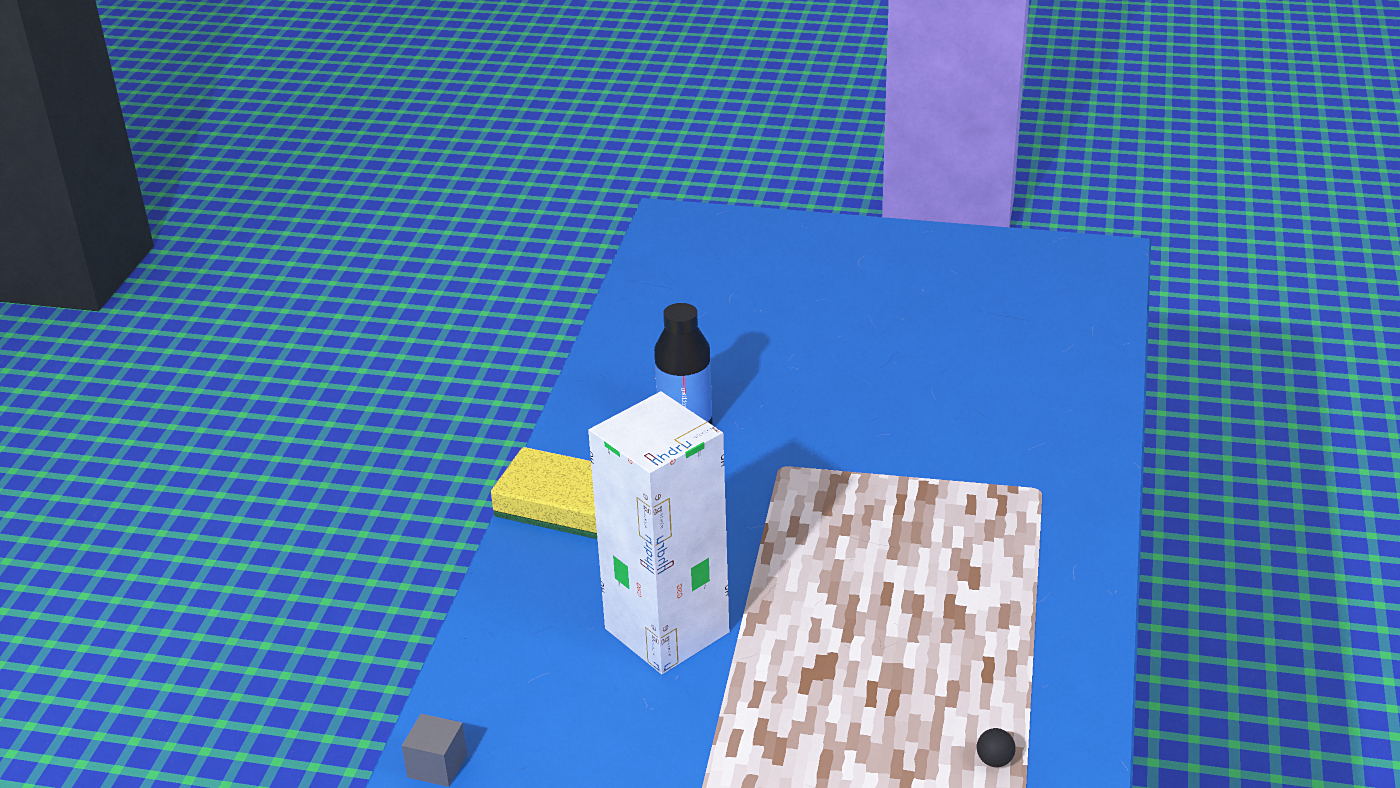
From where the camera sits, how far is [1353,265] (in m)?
3.02

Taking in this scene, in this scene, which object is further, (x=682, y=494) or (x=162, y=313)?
(x=162, y=313)

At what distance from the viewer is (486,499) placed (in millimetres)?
2607

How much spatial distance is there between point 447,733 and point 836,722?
0.29m

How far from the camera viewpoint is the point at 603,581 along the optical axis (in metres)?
1.46

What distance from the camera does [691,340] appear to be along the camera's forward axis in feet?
5.36

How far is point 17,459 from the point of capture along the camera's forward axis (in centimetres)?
271.7

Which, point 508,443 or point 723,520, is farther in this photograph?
point 508,443

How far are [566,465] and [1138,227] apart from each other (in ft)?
5.84

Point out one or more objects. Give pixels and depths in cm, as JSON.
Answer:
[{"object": "bottle", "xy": [684, 361], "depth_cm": 163.4}, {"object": "box", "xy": [661, 529], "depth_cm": 136.7}]

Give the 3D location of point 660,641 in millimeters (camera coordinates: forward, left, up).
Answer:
(1427, 30, -190)

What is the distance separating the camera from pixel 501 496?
1592 millimetres

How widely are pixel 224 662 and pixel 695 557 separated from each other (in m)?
1.14

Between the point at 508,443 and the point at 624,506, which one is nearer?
the point at 624,506

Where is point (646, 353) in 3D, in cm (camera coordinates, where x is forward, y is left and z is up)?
(180.4, 5.2, 3.9)

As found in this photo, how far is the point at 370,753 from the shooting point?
222.5cm

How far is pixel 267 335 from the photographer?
2960mm

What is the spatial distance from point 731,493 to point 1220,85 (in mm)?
2256
